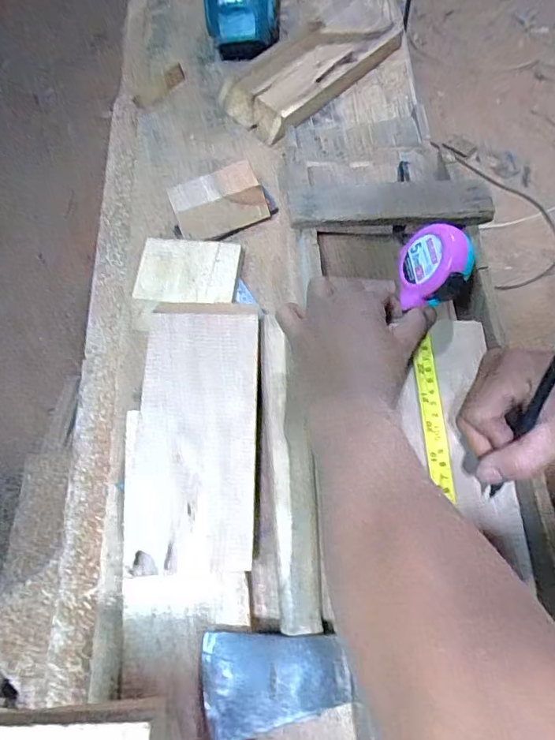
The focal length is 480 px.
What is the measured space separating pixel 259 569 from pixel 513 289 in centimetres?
110.4

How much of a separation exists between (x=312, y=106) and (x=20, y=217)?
1.452 meters

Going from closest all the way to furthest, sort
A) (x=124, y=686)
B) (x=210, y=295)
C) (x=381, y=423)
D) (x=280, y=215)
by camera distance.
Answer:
(x=381, y=423) → (x=124, y=686) → (x=210, y=295) → (x=280, y=215)

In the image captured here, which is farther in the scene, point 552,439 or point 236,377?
point 236,377

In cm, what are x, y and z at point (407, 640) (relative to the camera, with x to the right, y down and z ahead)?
(4.0, 8.3, 14.9)

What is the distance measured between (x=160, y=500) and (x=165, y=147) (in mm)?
461

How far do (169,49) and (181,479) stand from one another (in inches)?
25.54

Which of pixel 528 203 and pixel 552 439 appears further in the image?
pixel 528 203

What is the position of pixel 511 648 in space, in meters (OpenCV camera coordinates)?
(0.066, 0.079, 0.137)

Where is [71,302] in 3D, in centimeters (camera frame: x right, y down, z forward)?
(-67.7, -22.1, 158.7)

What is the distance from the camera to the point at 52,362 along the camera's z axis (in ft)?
5.001

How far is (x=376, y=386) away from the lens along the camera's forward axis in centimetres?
33.0

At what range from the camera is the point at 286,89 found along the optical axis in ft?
2.040

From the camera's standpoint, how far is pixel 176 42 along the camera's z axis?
72.0 centimetres

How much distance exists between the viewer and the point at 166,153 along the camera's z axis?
0.627 m

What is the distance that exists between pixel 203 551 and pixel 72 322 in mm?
1359

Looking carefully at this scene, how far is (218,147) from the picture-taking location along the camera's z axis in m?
0.626

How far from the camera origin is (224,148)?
0.621 m

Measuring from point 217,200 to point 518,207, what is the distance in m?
1.175

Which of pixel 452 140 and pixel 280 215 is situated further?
pixel 452 140

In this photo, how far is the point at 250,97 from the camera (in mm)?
630

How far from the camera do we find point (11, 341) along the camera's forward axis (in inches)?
60.52

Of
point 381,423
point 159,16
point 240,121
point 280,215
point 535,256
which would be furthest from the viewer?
point 535,256
